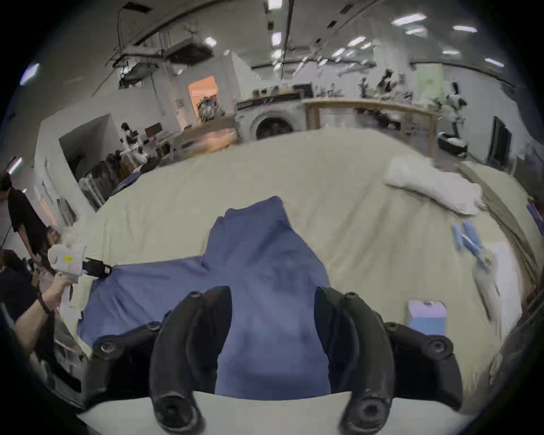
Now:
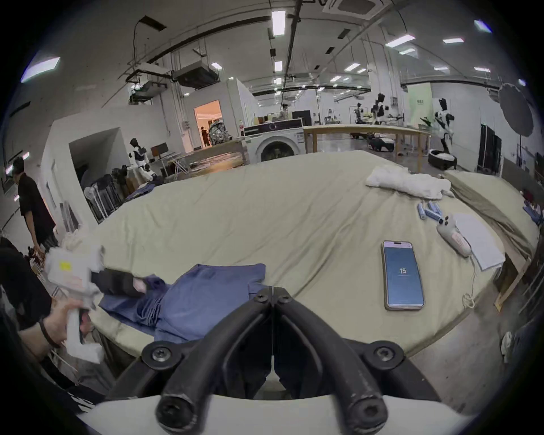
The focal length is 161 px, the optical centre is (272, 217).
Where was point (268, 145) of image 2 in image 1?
[264, 120]
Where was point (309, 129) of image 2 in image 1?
[311, 103]
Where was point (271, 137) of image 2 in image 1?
[268, 111]
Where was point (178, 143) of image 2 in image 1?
[173, 121]
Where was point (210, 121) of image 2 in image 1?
[205, 97]
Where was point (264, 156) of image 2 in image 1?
[260, 132]
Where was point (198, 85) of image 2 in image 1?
[191, 61]
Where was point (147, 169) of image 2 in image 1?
[140, 152]
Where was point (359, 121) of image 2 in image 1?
[363, 95]
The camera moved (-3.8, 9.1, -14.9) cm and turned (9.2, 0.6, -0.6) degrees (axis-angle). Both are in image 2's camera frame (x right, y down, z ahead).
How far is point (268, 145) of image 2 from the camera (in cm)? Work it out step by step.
In image 1: (264, 120)
Lens distortion: too large to triangulate
Depth ≈ 155.7 cm
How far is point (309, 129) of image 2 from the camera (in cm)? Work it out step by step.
In image 1: (311, 103)
Lens distortion: too large to triangulate
Depth ≈ 144.3 cm
